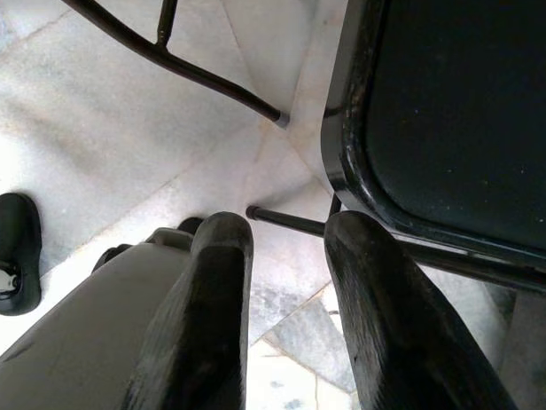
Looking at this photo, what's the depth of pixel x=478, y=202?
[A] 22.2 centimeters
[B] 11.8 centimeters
[A] 22.2 centimeters
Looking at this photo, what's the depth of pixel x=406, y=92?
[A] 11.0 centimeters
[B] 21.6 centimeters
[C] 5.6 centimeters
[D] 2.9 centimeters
[B] 21.6 centimeters
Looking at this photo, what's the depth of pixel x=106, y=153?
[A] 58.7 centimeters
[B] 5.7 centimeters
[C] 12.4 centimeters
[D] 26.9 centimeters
[A] 58.7 centimeters
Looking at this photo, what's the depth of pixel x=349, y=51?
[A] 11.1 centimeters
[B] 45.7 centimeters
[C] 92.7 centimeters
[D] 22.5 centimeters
[D] 22.5 centimeters
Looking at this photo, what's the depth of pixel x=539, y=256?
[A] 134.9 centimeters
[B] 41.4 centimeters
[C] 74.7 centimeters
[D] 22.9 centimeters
[D] 22.9 centimeters
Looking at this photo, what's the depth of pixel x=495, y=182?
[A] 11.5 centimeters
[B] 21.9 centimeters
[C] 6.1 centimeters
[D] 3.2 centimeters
[B] 21.9 centimeters
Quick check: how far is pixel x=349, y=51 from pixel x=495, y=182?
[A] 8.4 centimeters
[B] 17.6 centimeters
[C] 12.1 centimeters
[C] 12.1 centimeters
